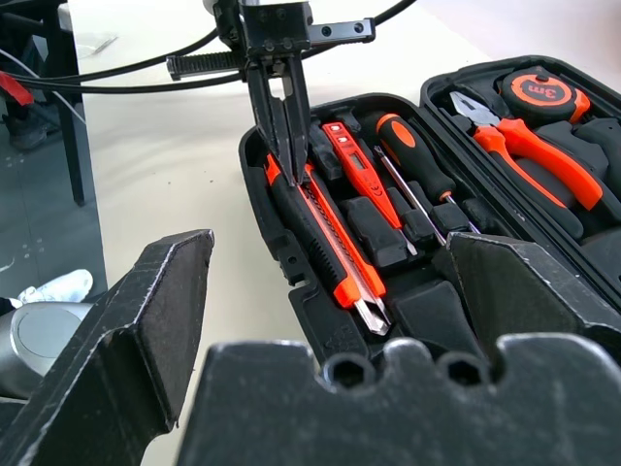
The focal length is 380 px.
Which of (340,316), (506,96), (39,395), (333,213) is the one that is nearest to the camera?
(39,395)

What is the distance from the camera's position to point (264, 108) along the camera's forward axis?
0.227 meters

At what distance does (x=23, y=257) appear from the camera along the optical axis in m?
1.198

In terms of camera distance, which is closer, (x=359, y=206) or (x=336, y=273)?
(x=336, y=273)

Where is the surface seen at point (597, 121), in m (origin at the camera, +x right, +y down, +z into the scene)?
(0.208, -0.078, 0.277)

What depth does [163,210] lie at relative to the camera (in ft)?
0.888

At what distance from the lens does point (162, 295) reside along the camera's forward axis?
0.067m

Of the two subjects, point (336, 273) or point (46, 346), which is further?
point (46, 346)

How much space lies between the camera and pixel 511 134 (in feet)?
0.889

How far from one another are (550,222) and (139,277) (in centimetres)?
23.2

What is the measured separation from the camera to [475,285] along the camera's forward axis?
90mm

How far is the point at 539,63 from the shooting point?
326 mm

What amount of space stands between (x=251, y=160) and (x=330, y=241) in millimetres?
88

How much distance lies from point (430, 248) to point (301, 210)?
79mm

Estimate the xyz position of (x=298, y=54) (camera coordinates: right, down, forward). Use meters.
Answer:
(-0.005, -0.102, 0.224)

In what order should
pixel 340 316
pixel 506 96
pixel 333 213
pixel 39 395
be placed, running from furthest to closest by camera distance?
pixel 506 96, pixel 333 213, pixel 340 316, pixel 39 395

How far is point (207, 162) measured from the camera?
0.299 metres

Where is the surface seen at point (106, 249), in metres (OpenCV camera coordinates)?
(-0.132, 0.013, 0.251)

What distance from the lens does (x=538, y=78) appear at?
30.7cm

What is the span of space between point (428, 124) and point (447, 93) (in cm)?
5.7

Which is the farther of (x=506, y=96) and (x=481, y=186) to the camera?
(x=506, y=96)

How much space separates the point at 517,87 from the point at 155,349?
334 millimetres

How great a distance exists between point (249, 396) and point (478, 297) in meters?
0.063
